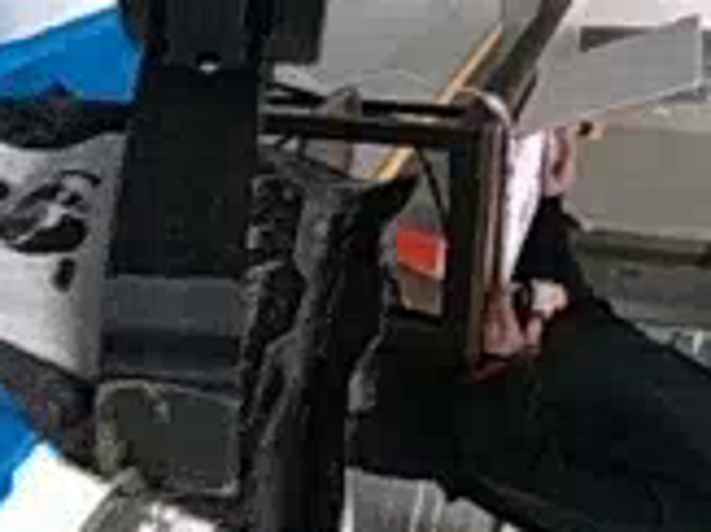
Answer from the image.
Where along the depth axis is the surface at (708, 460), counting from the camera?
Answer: 1.41 meters or so.
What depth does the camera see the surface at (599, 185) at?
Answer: About 3.96 meters.
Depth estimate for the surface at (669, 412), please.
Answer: 1.42 meters or so.
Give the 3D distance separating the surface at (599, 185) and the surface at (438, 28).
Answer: Approximately 1.03 meters.
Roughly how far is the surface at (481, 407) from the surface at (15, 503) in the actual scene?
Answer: roughly 0.90 meters
